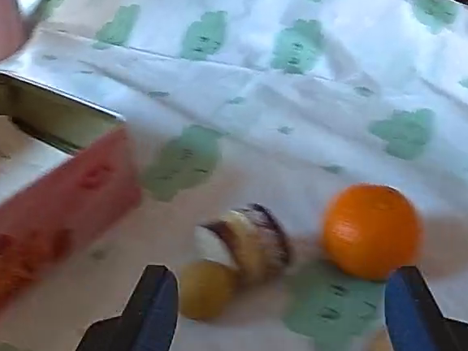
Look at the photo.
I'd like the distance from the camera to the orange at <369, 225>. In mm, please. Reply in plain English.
In camera coordinates, the orange at <369, 225> has a depth of 214 mm.
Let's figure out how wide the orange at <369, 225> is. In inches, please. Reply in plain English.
Width-wise, the orange at <369, 225> comes in at 1.8 in.
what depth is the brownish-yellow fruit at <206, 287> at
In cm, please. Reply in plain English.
Seen from the camera, the brownish-yellow fruit at <206, 287> lies at a depth of 19.5 cm.
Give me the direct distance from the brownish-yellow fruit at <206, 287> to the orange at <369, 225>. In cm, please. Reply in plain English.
The orange at <369, 225> lies at a distance from the brownish-yellow fruit at <206, 287> of about 7.5 cm.
